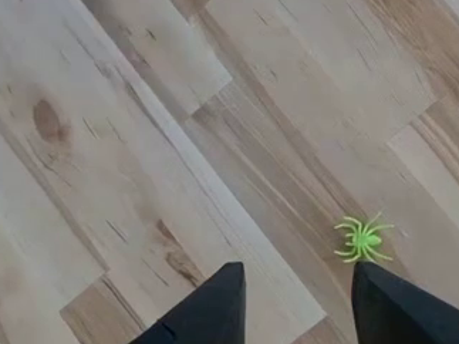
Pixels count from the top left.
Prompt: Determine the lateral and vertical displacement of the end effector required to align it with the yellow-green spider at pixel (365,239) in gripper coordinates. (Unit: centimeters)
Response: right: 5.0 cm; down: 5.7 cm

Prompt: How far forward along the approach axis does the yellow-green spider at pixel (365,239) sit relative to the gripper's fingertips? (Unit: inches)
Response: 5.7 in

